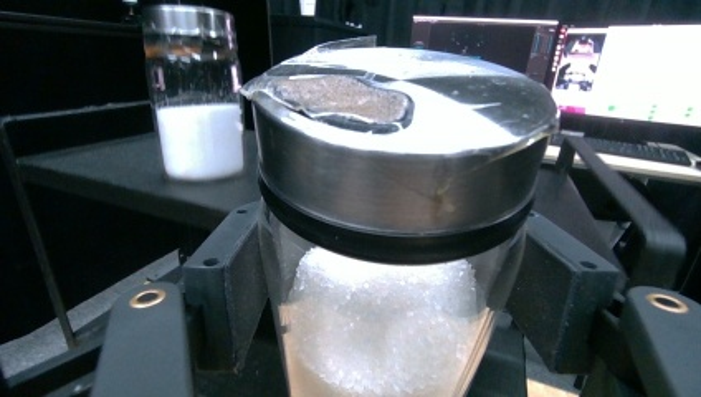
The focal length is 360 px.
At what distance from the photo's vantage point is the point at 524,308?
3.34 inches

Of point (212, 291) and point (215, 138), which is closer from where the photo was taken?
point (212, 291)

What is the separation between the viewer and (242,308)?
0.250 feet

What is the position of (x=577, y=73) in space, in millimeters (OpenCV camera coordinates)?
(1041, -571, 1633)

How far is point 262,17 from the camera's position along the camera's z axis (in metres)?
1.122

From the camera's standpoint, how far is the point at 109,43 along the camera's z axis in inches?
48.93

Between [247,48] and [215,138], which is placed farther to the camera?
[247,48]

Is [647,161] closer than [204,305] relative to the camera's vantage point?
No

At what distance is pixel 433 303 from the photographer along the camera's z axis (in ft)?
0.218

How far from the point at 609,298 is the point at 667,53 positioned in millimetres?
1936

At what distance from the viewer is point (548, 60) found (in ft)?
5.587

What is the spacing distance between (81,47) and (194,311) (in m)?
1.485

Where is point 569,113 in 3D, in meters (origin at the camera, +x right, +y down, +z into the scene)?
(1.033, -0.401, 1.683)

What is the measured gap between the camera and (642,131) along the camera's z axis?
1.572m

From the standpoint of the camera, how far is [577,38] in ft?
5.271

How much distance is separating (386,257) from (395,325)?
0.052 ft

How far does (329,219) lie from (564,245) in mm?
53

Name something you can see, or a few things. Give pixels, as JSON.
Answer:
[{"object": "steel lid", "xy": [404, 124]}, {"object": "glass jar", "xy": [389, 248]}]
